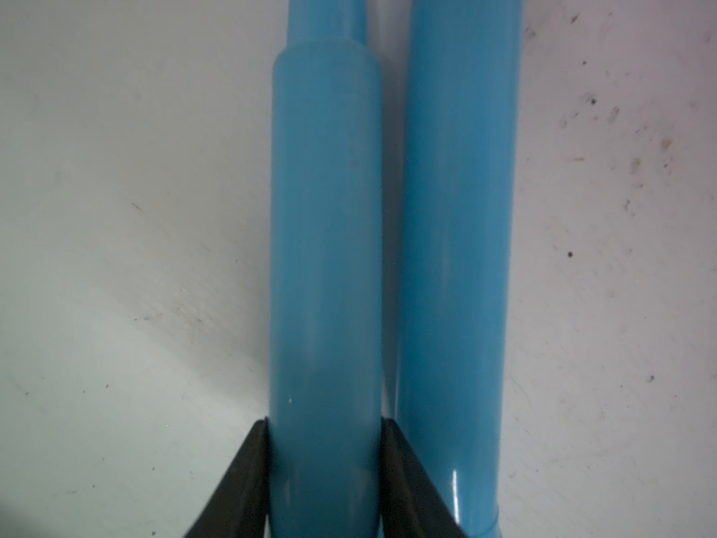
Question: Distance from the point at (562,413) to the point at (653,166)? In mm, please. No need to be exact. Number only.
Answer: 103

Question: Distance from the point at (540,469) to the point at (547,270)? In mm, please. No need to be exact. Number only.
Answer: 88

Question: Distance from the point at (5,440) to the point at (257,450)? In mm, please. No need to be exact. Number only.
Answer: 101

